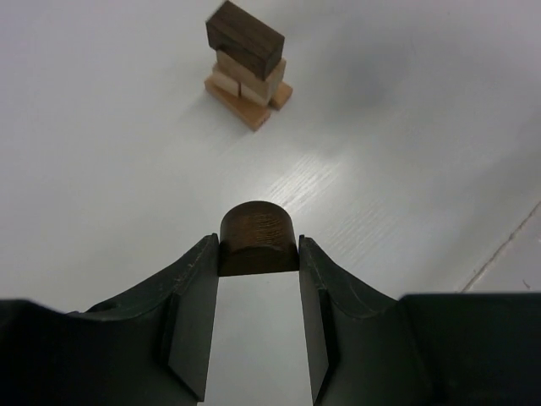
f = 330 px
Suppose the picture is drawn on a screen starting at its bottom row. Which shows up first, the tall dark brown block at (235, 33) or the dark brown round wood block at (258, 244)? the dark brown round wood block
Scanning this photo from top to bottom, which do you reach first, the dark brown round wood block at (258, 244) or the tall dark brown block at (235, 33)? the tall dark brown block
